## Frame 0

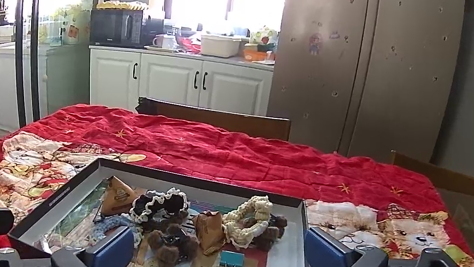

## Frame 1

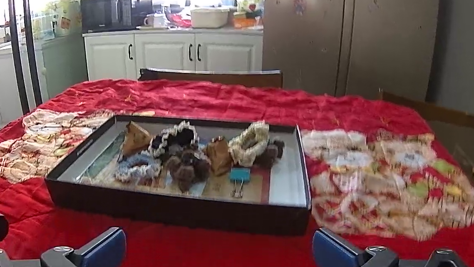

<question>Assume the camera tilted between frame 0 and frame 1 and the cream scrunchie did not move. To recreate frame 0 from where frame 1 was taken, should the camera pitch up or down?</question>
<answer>Up.</answer>
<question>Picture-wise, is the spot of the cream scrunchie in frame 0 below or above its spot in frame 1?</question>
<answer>Below.</answer>
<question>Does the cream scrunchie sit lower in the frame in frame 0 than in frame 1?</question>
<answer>Yes.</answer>
